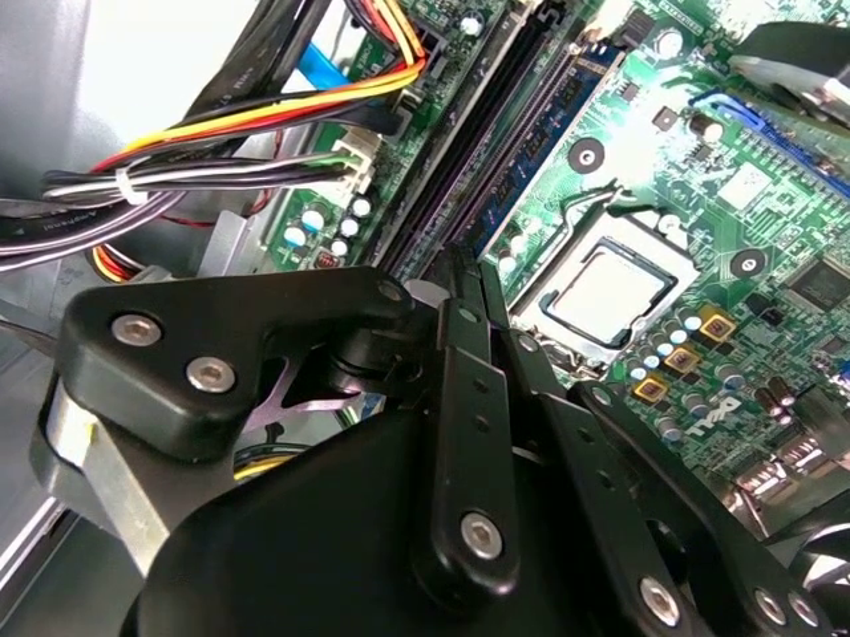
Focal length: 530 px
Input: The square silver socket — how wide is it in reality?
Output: Around 5.8 cm across.
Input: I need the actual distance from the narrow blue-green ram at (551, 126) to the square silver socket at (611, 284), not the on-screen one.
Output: Looks like 6.3 cm.
